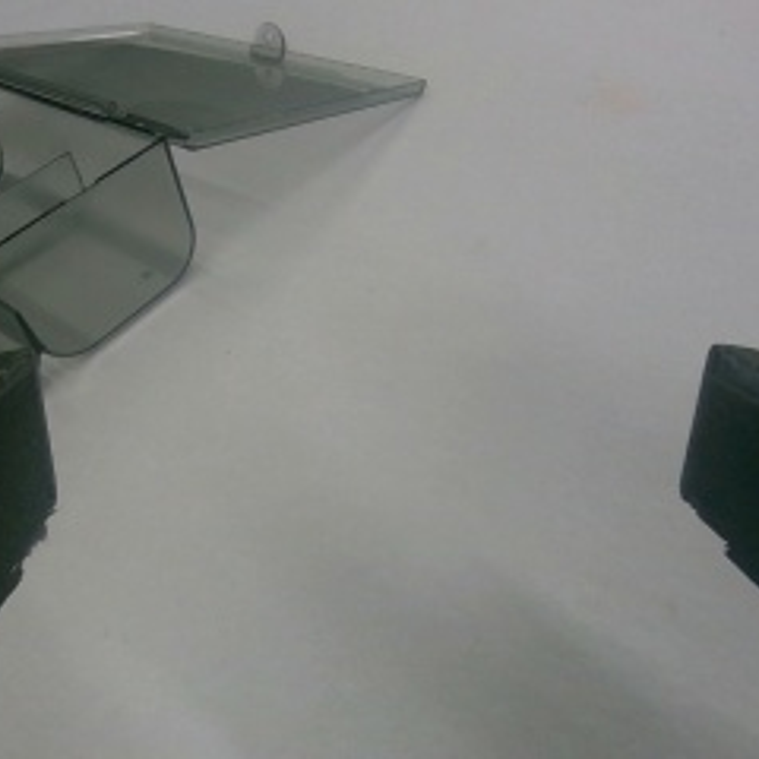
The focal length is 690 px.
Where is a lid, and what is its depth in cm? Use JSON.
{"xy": [203, 90], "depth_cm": 31.0}
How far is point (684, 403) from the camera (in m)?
0.158
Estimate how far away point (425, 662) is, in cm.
12.8
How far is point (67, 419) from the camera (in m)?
0.185
